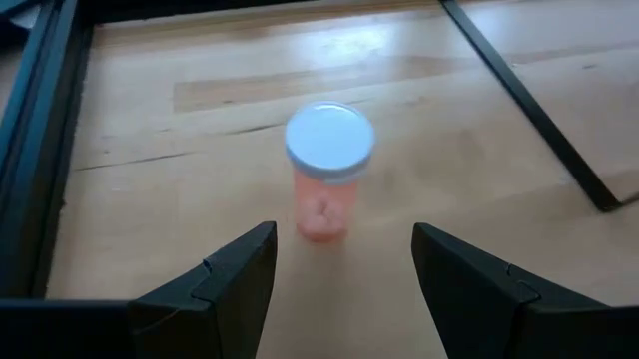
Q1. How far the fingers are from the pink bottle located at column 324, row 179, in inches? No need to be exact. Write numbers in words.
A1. One inch.

